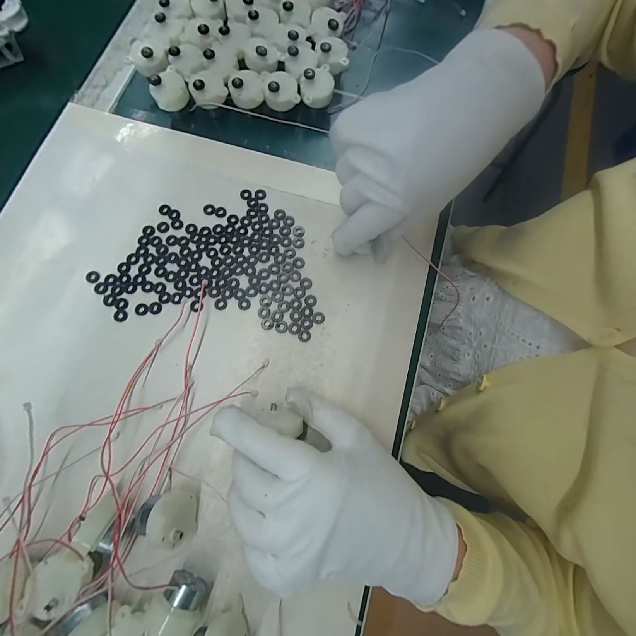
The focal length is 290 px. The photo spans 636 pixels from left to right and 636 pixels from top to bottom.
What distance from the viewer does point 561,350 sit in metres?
0.188

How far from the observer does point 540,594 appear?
21.3cm

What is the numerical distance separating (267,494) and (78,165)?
0.332 meters

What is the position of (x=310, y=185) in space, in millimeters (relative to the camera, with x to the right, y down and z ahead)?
(-7, -127, 275)

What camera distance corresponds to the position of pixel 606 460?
0.152 meters

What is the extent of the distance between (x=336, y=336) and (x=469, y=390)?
0.410ft

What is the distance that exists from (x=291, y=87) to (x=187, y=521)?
369 mm

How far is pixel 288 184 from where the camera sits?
275mm

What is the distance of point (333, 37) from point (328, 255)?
0.724 ft

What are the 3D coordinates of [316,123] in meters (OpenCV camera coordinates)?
(-0.001, -0.196, 0.292)

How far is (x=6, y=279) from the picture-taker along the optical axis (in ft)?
0.798

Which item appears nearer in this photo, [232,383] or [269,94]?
[232,383]

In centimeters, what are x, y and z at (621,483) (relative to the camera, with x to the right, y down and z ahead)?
(15.2, 8.3, 14.5)

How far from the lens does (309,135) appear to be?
298mm

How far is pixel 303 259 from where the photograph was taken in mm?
260

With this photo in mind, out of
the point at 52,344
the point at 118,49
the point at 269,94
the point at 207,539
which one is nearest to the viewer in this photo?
the point at 207,539

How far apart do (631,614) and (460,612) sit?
0.291 feet

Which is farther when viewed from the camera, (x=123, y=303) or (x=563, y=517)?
(x=123, y=303)

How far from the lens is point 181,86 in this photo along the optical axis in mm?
267

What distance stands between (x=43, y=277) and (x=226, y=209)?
0.165 meters

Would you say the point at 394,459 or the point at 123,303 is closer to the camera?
the point at 394,459

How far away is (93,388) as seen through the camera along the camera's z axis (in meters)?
0.223

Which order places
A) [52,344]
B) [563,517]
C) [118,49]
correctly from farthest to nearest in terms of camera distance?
[118,49]
[52,344]
[563,517]
